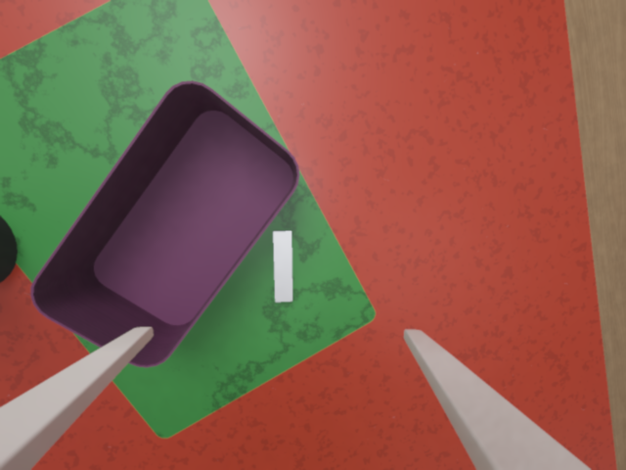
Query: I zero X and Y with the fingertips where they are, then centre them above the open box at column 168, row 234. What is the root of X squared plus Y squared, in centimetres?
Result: 8.6
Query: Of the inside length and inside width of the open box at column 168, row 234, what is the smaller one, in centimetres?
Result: 10.9
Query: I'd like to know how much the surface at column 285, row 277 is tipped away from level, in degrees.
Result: 0
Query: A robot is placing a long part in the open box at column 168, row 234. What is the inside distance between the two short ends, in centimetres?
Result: 20.8
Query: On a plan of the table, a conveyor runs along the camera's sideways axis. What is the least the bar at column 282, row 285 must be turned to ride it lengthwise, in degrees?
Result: 90
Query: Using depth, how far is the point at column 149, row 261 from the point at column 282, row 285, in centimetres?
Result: 13.5
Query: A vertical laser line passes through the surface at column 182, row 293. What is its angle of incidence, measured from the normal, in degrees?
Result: 0
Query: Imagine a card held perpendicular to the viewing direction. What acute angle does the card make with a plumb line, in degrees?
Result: 79
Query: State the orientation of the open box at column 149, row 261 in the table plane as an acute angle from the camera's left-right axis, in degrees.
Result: 52
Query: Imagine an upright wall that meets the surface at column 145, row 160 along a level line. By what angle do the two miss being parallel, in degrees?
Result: 0
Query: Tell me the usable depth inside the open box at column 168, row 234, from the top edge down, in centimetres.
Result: 6.8
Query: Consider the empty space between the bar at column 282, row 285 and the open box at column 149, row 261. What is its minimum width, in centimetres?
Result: 1.0
